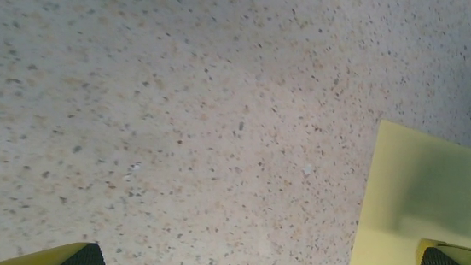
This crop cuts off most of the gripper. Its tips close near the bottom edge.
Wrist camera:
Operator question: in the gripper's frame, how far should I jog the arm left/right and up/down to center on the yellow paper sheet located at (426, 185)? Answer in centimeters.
15.8 centimeters to the right; 11.2 centimeters down
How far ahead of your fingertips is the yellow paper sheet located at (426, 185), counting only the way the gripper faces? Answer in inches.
7.8 inches
